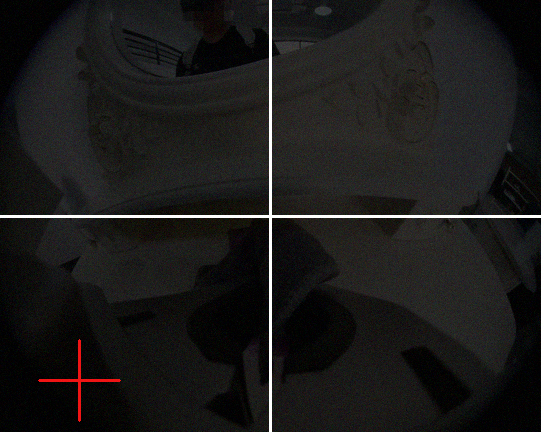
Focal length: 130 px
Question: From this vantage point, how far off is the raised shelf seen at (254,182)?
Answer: 0.079 metres

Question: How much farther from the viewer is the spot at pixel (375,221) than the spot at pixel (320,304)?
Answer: 0.089 metres

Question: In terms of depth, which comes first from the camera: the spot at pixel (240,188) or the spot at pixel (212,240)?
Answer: The spot at pixel (240,188)

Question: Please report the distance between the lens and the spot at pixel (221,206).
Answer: 0.205 metres

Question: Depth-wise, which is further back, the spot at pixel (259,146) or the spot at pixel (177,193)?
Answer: The spot at pixel (259,146)

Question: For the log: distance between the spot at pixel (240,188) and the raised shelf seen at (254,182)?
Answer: 0.010 metres

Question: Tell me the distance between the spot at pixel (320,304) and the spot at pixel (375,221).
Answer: 0.154 metres

